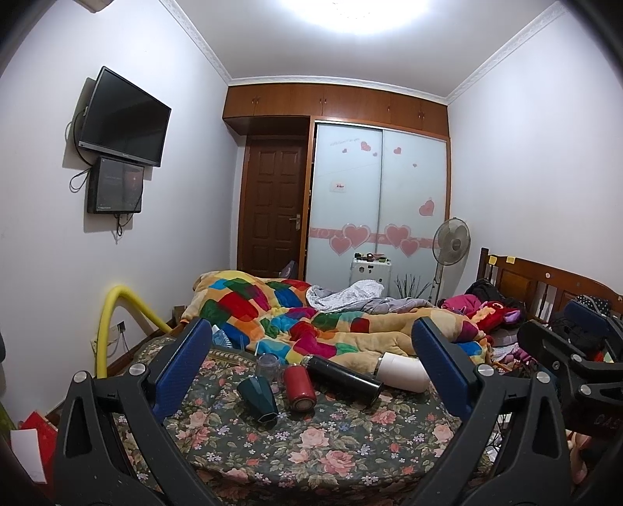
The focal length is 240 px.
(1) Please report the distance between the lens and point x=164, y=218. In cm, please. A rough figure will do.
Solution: 154 cm
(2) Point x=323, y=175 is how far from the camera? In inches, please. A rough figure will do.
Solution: 91 in
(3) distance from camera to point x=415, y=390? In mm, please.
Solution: 457 mm
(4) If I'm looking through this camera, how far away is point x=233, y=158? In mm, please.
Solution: 2796 mm
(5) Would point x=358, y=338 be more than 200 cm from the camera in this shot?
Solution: No
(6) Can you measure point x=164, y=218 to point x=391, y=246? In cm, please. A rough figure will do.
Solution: 209 cm
